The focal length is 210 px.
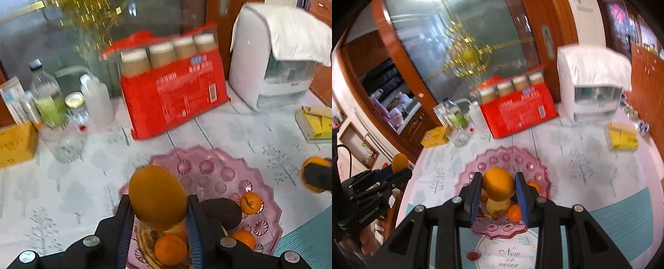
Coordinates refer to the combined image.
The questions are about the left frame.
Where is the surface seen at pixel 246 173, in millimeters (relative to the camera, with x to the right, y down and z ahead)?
(150, 71, 376)

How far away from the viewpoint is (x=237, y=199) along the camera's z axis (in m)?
0.374

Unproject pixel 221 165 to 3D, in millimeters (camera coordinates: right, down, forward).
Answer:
(107, 60, 399)

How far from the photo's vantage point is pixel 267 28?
39.3 centimetres

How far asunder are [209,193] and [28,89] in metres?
0.566

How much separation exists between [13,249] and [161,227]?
0.409 metres

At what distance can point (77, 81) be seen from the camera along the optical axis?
54.6 cm

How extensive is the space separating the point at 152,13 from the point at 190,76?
0.710 feet

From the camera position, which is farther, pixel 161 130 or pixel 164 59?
pixel 161 130

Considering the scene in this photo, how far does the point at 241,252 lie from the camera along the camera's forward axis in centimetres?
6.9

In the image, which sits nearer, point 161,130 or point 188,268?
point 188,268

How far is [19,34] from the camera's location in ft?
1.375

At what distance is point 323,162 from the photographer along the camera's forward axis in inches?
6.10

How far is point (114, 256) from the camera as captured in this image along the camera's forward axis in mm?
70

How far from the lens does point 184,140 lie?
1.678 ft

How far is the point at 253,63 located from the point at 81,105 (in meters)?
0.453

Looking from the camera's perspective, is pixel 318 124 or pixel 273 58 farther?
pixel 318 124

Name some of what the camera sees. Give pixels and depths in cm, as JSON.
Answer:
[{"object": "dark brown avocado-like fruit", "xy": [220, 214], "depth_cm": 32.6}]
